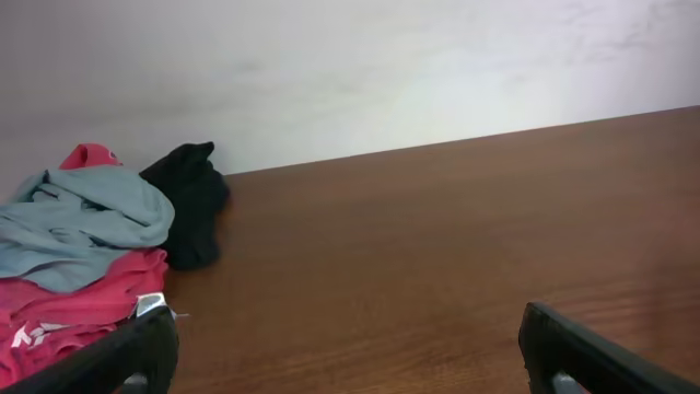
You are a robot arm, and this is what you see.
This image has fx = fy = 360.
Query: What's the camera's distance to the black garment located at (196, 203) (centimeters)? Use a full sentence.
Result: The estimated depth of the black garment located at (196, 203) from the camera is 45.7 centimeters.
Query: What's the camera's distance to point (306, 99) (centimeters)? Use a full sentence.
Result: The estimated depth of point (306, 99) from the camera is 57.4 centimeters.
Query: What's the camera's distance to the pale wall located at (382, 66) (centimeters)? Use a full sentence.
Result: The estimated depth of the pale wall located at (382, 66) from the camera is 56.9 centimeters.
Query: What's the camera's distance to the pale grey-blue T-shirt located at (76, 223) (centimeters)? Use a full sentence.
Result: The estimated depth of the pale grey-blue T-shirt located at (76, 223) from the camera is 32.5 centimeters.
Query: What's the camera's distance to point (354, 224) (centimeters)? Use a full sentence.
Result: The estimated depth of point (354, 224) from the camera is 43.9 centimeters.
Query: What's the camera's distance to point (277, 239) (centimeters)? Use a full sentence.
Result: The estimated depth of point (277, 239) from the camera is 42.8 centimeters.
